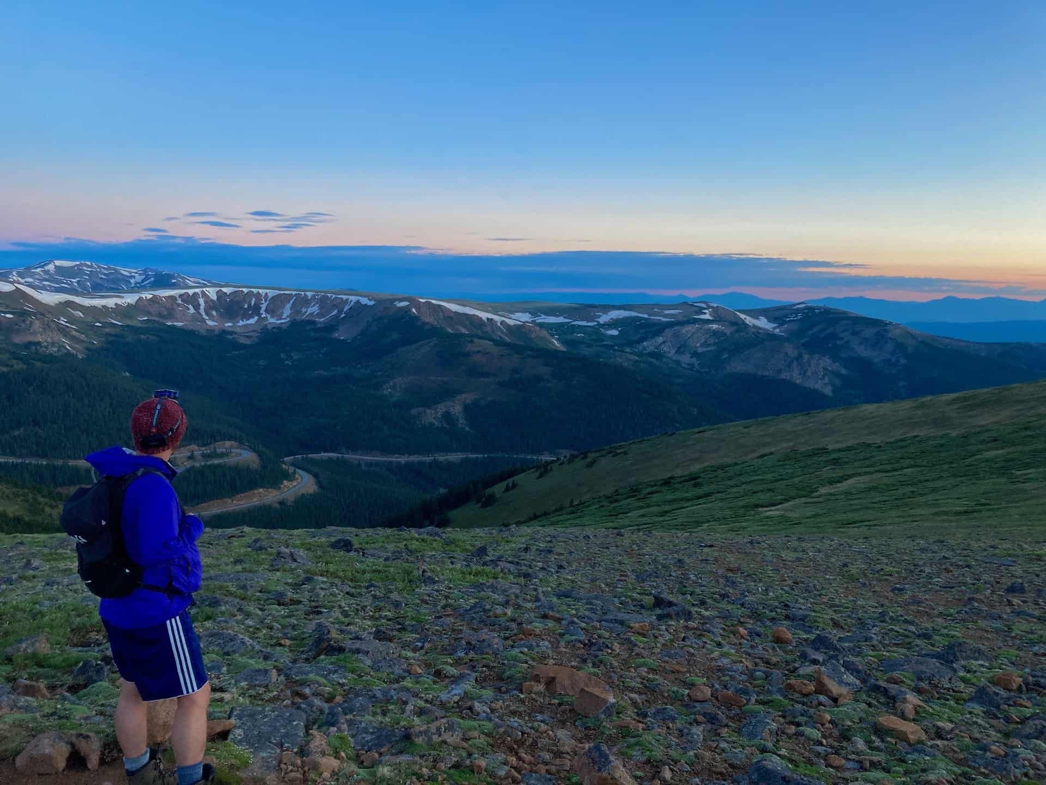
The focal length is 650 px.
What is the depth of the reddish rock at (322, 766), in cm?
679.7
